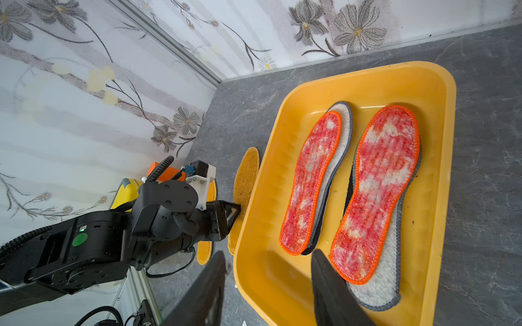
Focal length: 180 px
Work out how long the red-speckled insole @ (321, 143) is.
9.5 in
Let me know the depth of the red-speckled insole @ (321, 143).
12.9 in
